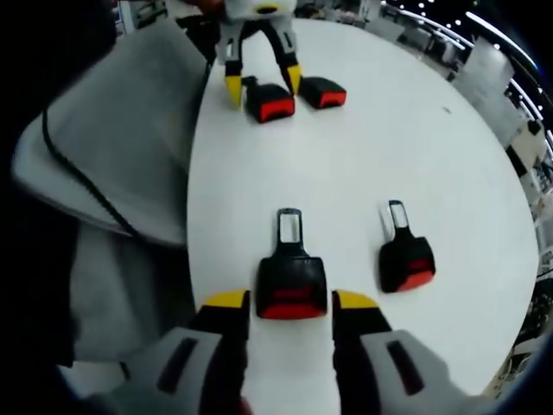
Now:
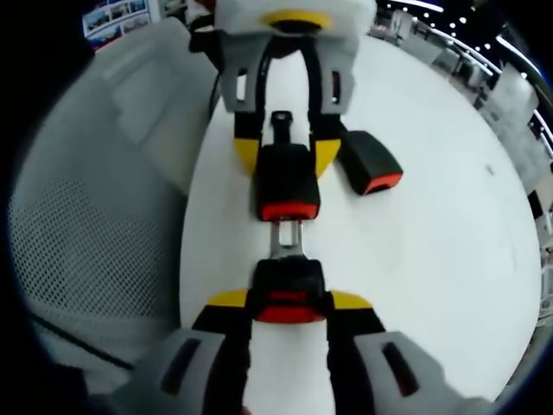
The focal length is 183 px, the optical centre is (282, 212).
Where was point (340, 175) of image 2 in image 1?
[303, 101]
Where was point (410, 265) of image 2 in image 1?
[369, 147]
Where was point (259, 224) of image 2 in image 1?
[249, 128]
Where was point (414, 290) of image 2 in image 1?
[379, 163]
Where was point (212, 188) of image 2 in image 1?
[213, 118]
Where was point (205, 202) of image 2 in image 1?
[209, 126]
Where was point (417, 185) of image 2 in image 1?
[366, 106]
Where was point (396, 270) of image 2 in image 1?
[357, 148]
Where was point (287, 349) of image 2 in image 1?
[281, 202]
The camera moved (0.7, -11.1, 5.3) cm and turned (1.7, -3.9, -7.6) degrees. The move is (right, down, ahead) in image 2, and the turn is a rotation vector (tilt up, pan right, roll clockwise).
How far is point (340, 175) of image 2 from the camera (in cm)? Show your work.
Match in image 1: (303, 101)
Lens distortion: too large to triangulate
Depth by eye ≈ 18.0 cm
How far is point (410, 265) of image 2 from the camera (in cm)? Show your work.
Match in image 1: (369, 147)
Lens distortion: too large to triangulate
Depth by eye ≈ 13.9 cm
